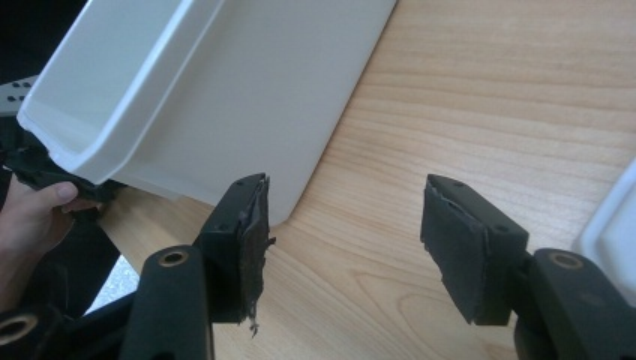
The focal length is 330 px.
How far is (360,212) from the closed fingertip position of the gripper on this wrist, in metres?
0.088

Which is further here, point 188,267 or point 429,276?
point 429,276

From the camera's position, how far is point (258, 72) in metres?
0.165

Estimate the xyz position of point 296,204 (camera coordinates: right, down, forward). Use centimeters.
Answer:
(-1.5, 1.7, 22.6)

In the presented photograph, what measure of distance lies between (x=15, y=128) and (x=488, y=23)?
1.171 ft

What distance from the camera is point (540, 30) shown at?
0.178 meters

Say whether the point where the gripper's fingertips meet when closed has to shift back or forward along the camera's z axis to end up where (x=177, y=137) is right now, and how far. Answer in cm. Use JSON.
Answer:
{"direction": "forward", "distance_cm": 2.9}

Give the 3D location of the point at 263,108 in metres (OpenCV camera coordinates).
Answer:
(-0.029, -0.038, 0.174)

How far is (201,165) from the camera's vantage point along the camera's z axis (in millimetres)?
156

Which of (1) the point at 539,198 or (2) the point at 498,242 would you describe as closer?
(2) the point at 498,242

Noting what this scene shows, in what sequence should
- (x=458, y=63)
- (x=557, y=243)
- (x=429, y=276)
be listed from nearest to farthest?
(x=557, y=243)
(x=429, y=276)
(x=458, y=63)

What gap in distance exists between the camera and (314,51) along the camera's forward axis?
191 millimetres

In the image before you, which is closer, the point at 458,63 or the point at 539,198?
the point at 539,198

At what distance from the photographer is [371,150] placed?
0.687 ft

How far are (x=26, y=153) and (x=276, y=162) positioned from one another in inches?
9.50

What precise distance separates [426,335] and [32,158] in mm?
338

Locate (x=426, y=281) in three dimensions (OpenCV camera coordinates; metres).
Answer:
(0.055, 0.051, 0.163)

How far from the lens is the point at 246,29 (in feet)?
0.497

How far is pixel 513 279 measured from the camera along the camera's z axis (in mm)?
70

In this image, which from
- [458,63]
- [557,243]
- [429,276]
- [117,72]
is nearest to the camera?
[557,243]

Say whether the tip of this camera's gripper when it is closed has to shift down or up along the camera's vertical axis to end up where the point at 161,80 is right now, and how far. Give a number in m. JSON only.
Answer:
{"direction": "up", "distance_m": 0.045}

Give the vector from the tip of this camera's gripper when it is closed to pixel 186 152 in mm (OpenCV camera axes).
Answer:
(-68, -19, 35)

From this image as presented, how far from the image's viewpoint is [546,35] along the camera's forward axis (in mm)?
176

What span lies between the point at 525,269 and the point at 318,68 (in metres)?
0.162

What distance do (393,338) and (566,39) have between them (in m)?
0.178

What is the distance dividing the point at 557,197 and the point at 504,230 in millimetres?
101

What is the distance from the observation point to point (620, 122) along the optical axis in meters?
0.144
